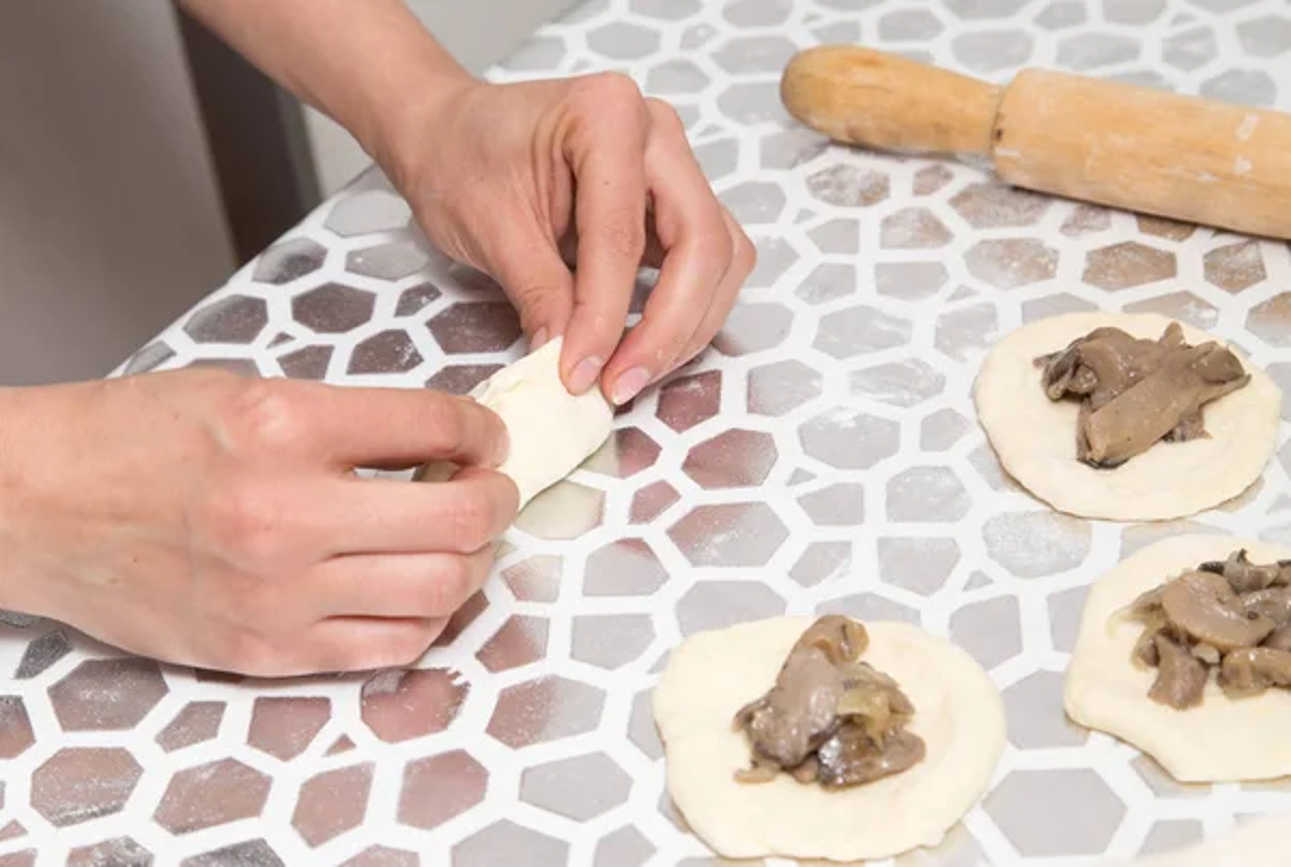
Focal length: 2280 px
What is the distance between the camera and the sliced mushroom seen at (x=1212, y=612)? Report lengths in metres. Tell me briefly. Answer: Roughly 0.609 m from the viewpoint.
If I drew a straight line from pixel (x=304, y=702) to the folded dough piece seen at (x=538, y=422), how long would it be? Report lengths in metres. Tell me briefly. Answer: Close to 0.106 m.
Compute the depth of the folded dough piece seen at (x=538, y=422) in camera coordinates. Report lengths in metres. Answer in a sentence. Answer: The depth is 0.666 m.
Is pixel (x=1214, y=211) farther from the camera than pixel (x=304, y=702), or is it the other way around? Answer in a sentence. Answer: My answer is pixel (x=1214, y=211).
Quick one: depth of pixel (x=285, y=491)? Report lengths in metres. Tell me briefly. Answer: About 0.595 m from the camera.
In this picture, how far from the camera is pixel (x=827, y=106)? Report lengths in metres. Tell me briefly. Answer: 0.791 m.
